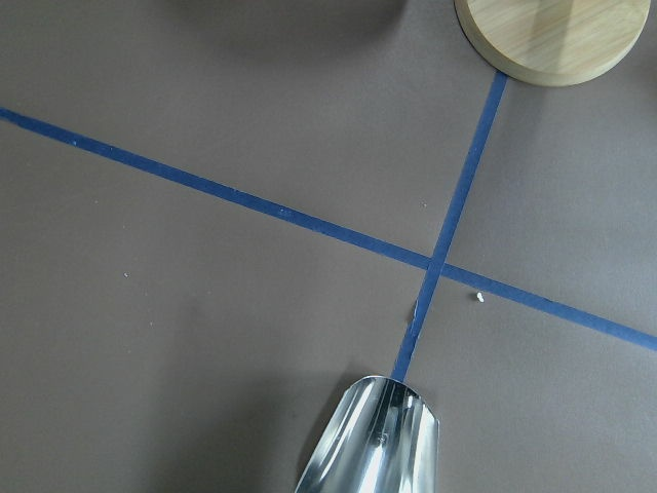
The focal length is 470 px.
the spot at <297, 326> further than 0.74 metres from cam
No
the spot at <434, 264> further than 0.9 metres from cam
No
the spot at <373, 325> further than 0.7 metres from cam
No
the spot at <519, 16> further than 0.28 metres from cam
Yes
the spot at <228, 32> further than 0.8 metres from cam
No
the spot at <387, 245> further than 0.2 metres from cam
Yes
